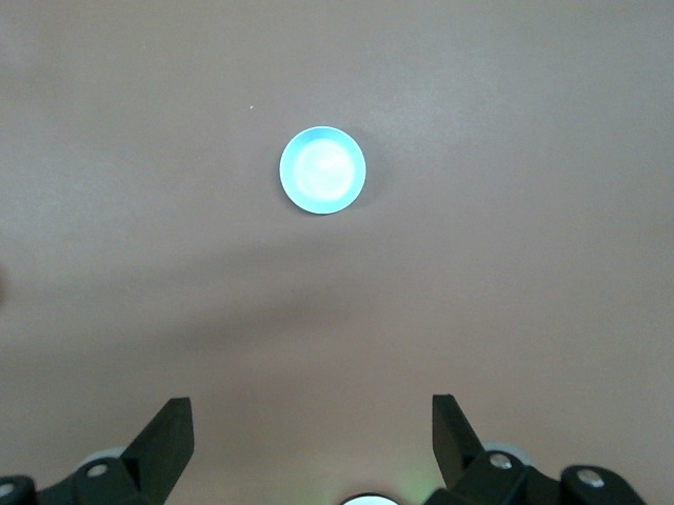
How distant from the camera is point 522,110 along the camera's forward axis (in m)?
0.59

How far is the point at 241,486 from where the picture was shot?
71.6 cm

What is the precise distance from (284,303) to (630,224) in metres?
0.55

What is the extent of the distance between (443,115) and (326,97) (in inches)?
6.77

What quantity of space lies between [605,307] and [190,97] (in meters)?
0.72

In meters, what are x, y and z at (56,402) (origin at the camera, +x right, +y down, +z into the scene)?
(-0.483, 0.253, 0.688)

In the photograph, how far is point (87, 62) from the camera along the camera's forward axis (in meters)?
0.58

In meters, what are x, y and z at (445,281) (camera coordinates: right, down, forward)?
(0.167, 0.043, 0.640)

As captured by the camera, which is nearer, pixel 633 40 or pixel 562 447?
pixel 633 40

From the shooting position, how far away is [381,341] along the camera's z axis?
66.0cm

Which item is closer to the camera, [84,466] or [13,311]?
[84,466]

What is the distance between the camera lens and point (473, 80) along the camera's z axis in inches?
22.92

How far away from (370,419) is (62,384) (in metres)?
0.52

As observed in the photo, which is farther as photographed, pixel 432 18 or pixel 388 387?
pixel 388 387

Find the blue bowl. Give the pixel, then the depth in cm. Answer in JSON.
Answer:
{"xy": [322, 169], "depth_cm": 60.3}

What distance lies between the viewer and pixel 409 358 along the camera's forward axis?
2.183ft

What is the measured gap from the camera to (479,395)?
0.68 metres

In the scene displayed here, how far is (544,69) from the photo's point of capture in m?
0.58
